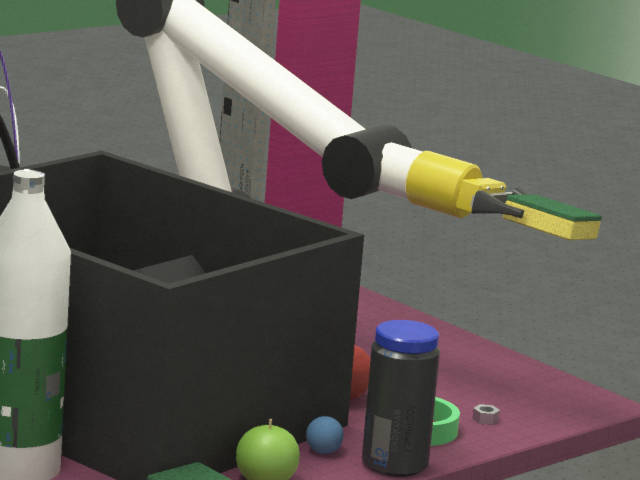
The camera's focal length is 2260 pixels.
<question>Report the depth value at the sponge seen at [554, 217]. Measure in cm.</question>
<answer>248</answer>
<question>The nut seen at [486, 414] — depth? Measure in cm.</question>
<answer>251</answer>
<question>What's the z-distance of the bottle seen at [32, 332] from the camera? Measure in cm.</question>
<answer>221</answer>
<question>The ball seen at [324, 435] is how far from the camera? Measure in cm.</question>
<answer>237</answer>
